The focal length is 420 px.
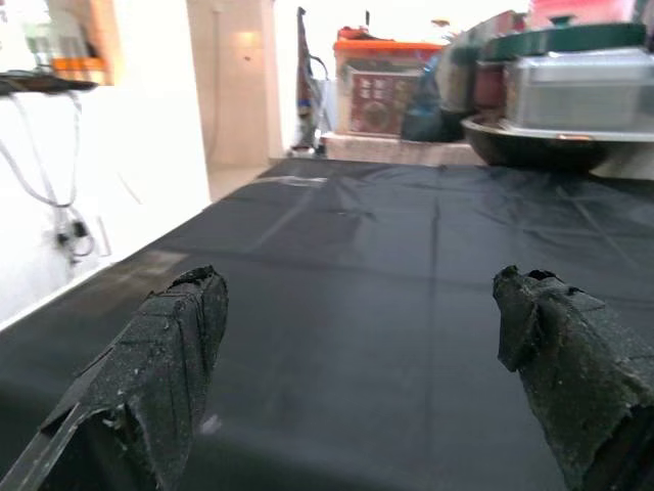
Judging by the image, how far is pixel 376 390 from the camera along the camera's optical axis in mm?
314

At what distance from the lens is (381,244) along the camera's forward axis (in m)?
0.547

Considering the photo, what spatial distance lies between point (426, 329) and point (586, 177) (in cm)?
67.4

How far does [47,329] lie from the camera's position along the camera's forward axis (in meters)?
0.392

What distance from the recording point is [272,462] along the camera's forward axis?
0.261 metres

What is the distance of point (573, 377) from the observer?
0.246 ft

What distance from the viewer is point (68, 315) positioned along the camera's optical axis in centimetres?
41.3

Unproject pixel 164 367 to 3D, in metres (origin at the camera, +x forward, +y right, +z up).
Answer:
(0.071, -0.027, -0.021)

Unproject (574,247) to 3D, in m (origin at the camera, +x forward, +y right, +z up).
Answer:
(0.537, 0.323, -0.002)

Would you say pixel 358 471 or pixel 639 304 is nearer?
pixel 358 471

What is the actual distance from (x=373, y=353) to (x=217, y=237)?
0.312 meters

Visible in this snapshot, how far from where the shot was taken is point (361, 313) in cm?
40.8

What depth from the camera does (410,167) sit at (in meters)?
0.914

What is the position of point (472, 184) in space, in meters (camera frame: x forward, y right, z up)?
(0.807, 0.286, 0.117)

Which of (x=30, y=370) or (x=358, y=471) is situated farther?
(x=30, y=370)

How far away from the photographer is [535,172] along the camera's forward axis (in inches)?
34.72

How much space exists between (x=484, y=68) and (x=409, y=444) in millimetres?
1120

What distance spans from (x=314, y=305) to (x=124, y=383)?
14.14 inches

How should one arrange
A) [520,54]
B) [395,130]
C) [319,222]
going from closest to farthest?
[319,222] < [520,54] < [395,130]

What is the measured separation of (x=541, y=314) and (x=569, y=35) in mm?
927

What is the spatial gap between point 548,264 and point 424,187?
0.331 meters

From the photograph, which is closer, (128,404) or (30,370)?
(128,404)

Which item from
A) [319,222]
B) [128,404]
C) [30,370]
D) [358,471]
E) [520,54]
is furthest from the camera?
[520,54]
